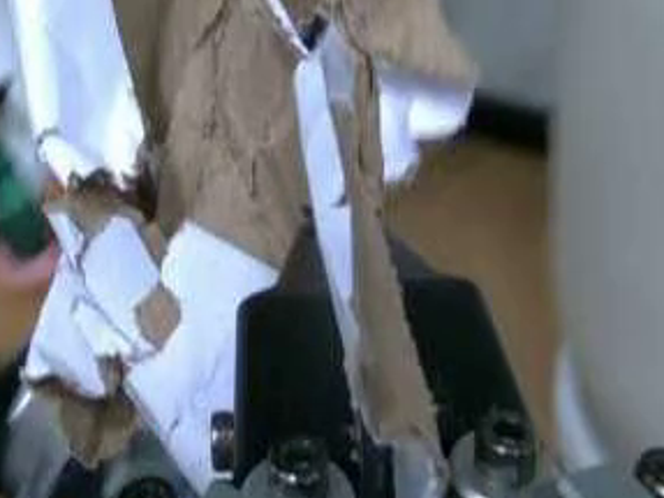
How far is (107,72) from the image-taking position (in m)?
0.14

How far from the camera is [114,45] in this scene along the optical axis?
0.457 feet

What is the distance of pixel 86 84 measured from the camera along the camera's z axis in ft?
0.46

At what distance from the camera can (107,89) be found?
0.462ft
